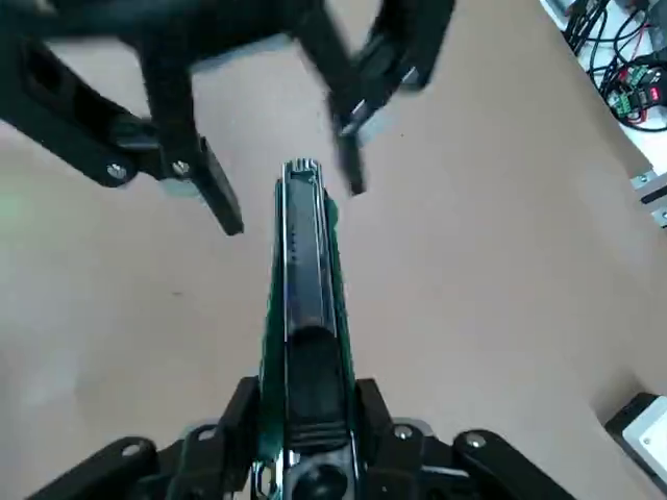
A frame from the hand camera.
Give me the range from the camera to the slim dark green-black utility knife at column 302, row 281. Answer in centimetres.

The picture puts the slim dark green-black utility knife at column 302, row 281 at a depth of 16.0 centimetres.

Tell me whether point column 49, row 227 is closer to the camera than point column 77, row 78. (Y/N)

N.

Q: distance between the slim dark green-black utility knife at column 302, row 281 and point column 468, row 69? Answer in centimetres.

The estimated distance from point column 468, row 69 to the slim dark green-black utility knife at column 302, row 281 is 59.3 centimetres.

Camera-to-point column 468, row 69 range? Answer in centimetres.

Point column 468, row 69 lies at roughly 62.3 centimetres from the camera.

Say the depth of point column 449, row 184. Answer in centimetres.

The camera sees point column 449, row 184 at a depth of 58.4 centimetres.

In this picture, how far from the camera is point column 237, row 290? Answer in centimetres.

Relative to the camera, point column 237, row 290 sits at a depth of 56.9 centimetres.

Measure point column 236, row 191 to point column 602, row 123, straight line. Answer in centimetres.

The distance separating point column 236, row 191 and point column 602, row 123 is roughly 55.2 centimetres.

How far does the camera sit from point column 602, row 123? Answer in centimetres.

By my estimate, point column 602, row 123 is 59.0 centimetres from the camera.

